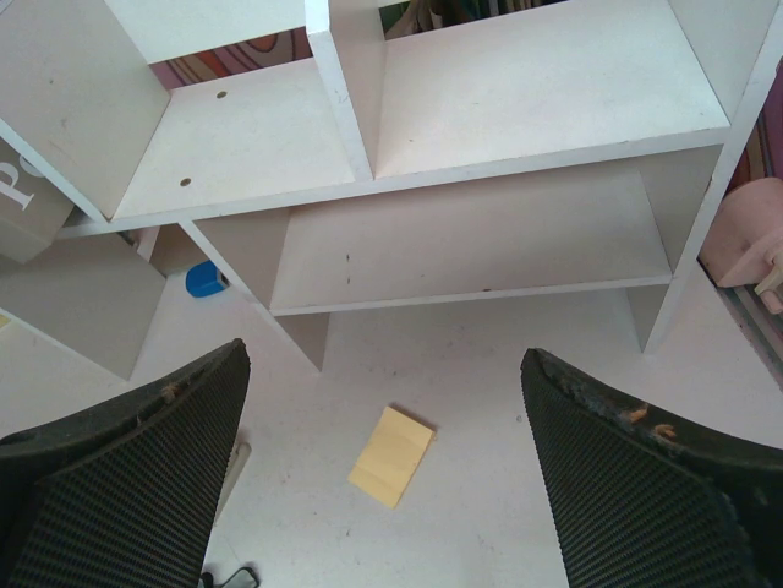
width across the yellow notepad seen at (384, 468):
48 mm
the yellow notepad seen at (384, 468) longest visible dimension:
73 mm
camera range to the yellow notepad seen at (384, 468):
431 mm
